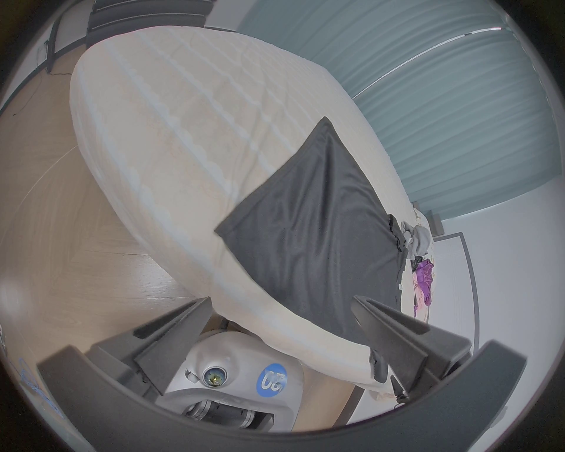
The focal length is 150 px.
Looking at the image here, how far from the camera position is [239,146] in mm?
190

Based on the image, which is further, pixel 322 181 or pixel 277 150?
pixel 322 181

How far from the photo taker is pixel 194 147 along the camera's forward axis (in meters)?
0.152

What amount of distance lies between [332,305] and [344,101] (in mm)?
999

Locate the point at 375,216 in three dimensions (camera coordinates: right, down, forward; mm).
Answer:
(275, -28, 405)

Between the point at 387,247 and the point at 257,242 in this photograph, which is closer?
the point at 257,242

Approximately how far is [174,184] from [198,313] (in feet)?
0.418

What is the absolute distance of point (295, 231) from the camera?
8.07 inches

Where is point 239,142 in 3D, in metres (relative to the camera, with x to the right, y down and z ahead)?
(-0.058, -0.115, 0.192)

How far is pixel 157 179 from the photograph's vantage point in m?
0.126

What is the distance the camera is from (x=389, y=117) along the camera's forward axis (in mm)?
1042

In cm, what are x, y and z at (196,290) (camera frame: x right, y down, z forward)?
(-9.1, 6.8, 14.3)

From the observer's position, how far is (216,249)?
0.147 metres

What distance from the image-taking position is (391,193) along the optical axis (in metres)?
0.674

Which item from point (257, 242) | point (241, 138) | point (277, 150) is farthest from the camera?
point (277, 150)

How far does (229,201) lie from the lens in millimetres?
167

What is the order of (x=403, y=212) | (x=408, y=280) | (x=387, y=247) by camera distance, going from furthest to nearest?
1. (x=403, y=212)
2. (x=408, y=280)
3. (x=387, y=247)

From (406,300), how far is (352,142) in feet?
2.244

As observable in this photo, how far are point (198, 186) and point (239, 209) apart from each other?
0.052 m

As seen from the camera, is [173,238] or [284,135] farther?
[284,135]

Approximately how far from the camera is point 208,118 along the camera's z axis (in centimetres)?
16.9

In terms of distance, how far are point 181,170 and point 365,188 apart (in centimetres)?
44.3

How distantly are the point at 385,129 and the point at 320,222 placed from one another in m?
1.585
